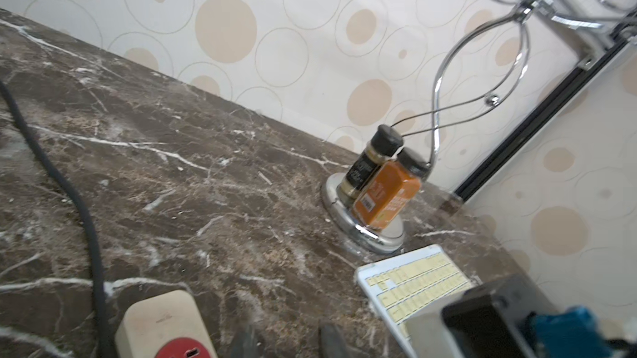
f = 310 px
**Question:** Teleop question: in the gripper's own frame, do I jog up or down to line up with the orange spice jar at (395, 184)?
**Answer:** down

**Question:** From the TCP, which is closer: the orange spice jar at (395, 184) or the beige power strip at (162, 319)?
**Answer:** closer: the beige power strip

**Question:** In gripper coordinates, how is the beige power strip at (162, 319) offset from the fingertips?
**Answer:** 78 mm left / 81 mm down / 71 mm forward

